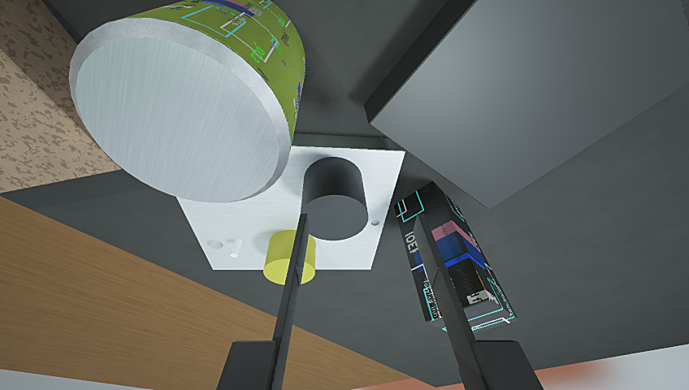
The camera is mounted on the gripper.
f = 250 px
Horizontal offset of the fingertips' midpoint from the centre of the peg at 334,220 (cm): 4
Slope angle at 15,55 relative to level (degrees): 90
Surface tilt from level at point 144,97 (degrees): 0
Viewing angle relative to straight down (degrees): 43
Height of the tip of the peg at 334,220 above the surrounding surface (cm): 5
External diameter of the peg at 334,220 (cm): 5
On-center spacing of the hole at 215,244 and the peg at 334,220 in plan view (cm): 16
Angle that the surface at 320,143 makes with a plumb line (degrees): 1
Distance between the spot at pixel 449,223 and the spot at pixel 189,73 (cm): 21
